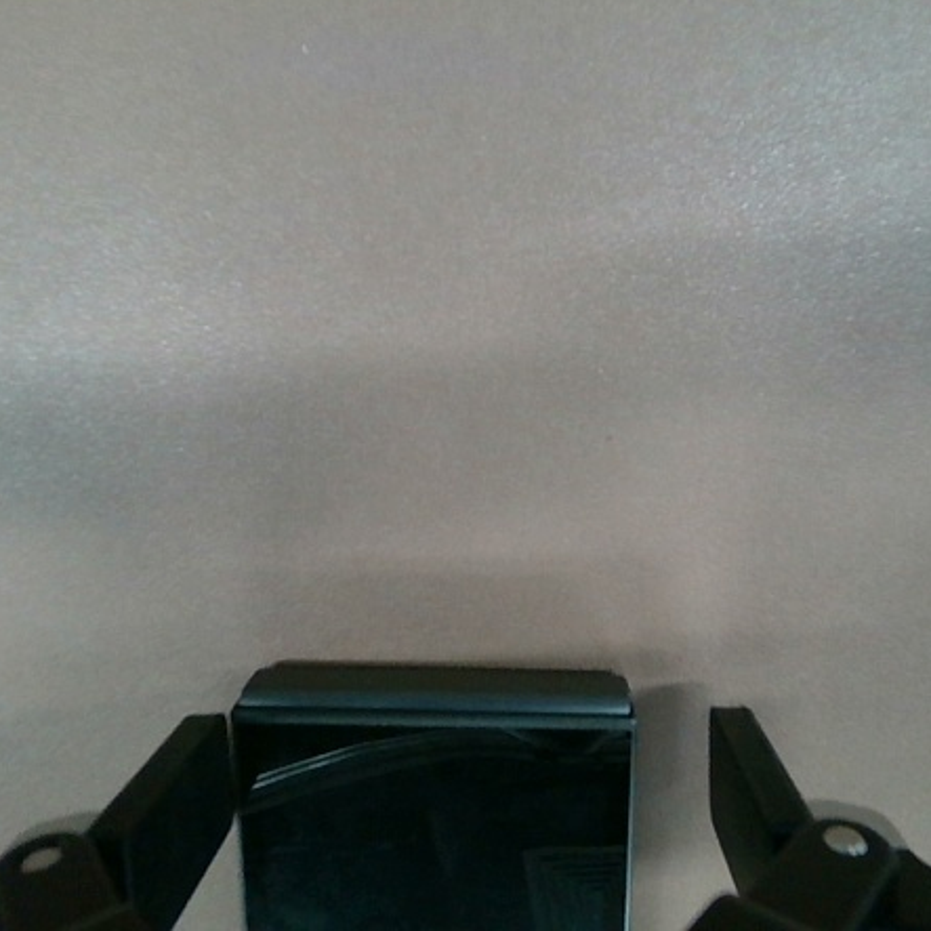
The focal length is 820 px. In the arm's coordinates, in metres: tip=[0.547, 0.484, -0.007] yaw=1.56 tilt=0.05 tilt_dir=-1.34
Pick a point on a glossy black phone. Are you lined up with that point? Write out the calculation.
Glossy black phone: at (436, 805)
Spot straight below the gripper: (470, 725)
Error right in the image ≈ -0.004 m
Error up in the image ≈ -0.003 m
Image right, in the arm's axes = (cos(yaw), sin(yaw)) = (cos(1.56), sin(1.56)) = (0.011, 1.000)
Image up, in the arm's axes = (-sin(yaw), cos(yaw)) = (-1.000, 0.011)
Move = error right * image right + error up * image up = -0.004 * (0.011, 1.000) + (-0.003) * (-1.000, 0.011) = (0.003, -0.004) m
Goal = tip + move = (0.547, 0.484) + (0.003, -0.004) = (0.550, 0.480) m
Distance to move = sqrt(0.003^2 + (-0.004)^2) = 0.005 m
Lined up (within 0.02 m)? 0.005 < 0.02, so yes
